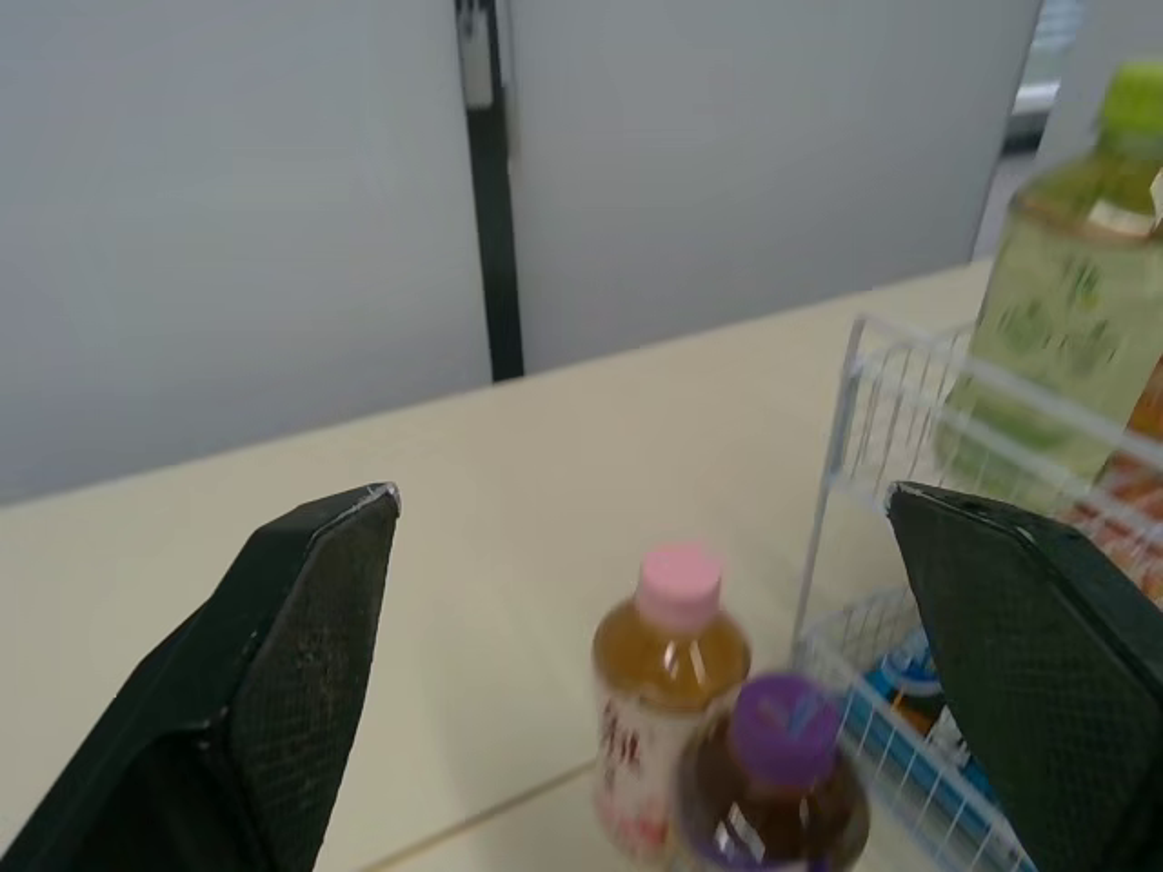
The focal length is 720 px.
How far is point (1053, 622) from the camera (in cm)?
6.8
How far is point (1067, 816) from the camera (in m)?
0.067
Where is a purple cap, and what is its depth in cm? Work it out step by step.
Position in the image: (785, 725)
Edge pixels: (776, 786), (792, 674)
Span in the image = √((792 − 776)² + (786 − 674)²) = 113 px
True span ≈ 3.1 cm
Distance from the camera = focal length × true span / span in the image = 720 × 3.1 / 113 = 19.8 cm
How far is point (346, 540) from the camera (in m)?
0.081
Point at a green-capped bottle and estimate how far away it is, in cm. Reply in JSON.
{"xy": [1073, 309], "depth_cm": 23.5}
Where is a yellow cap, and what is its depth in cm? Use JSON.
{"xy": [1133, 108], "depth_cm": 21.9}
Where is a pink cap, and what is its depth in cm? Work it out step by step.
Position in the image: (676, 598)
Edge pixels: (677, 545), (677, 631)
Span in the image = 631 − 545 = 86 px
True span ≈ 3.0 cm
Distance from the camera = focal length × true span / span in the image = 720 × 3.0 / 86 = 25.1 cm
